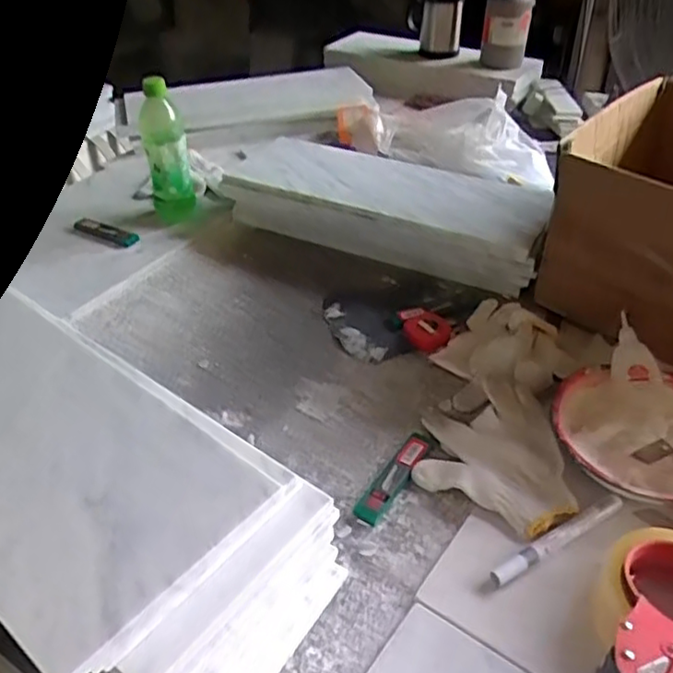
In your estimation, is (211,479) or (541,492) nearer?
(211,479)

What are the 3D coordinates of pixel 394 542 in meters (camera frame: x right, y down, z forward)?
(0.051, 0.184, 0.592)

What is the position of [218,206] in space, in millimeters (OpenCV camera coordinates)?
(-191, -211, 1080)

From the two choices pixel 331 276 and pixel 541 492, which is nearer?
pixel 541 492

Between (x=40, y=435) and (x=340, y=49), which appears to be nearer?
(x=40, y=435)

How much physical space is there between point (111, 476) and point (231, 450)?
7.5 centimetres

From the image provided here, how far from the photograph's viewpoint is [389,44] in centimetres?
158.0

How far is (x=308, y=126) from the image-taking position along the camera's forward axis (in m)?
1.35

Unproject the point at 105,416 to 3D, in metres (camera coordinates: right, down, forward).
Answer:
(-0.156, 0.054, 0.448)

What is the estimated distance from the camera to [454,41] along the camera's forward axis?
1.43 metres

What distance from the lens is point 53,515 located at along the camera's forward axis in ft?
1.26

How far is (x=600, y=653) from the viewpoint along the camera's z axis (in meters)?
0.49

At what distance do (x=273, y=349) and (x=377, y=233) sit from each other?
233 millimetres

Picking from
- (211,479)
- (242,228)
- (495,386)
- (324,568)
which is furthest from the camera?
(242,228)

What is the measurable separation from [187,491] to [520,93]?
4.026 feet

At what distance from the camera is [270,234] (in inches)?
40.98

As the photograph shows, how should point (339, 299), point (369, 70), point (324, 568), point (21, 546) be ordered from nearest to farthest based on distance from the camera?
point (21, 546)
point (324, 568)
point (339, 299)
point (369, 70)

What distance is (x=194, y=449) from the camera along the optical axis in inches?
16.81

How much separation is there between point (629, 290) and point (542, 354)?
0.12 metres

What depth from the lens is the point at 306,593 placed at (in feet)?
1.61

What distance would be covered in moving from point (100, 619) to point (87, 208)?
0.93 m

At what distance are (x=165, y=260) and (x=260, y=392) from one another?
315 mm

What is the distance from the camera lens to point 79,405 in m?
0.46
